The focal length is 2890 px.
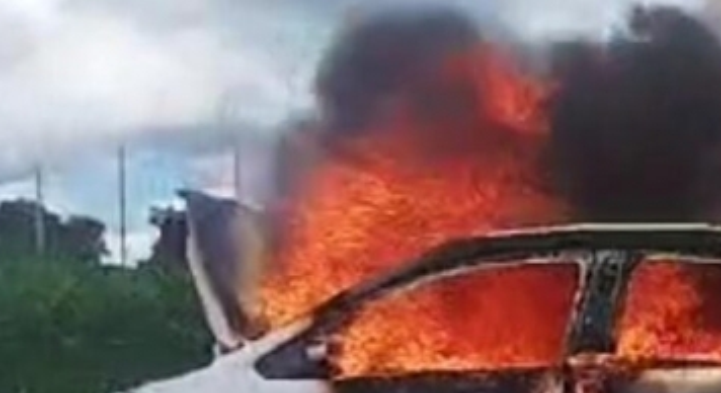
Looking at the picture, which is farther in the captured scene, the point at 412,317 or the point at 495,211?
the point at 495,211

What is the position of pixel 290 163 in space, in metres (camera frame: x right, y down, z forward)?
(-0.32, -0.16, 13.48)

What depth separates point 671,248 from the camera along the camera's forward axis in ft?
35.8

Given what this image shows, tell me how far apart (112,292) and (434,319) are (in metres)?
8.17

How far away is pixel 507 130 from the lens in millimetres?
13504

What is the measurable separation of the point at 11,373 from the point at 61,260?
2.80 feet

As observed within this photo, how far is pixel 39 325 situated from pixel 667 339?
8887 mm

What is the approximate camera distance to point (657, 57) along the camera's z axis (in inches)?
556

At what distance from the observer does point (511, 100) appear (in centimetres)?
1372

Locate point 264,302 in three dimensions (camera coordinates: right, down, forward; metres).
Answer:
(-0.40, 0.45, 12.15)

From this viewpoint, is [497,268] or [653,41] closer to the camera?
[497,268]

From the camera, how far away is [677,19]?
1413cm

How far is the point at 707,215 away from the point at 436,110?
154 centimetres

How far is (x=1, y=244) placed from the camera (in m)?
19.3

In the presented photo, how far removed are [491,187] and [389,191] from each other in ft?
2.01

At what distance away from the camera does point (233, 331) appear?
12140 mm

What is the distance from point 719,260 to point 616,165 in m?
3.03

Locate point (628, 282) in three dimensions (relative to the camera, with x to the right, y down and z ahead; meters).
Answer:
(1.01, 0.32, 10.86)

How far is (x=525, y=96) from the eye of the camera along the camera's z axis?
13786 mm

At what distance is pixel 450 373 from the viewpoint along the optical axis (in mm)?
10840
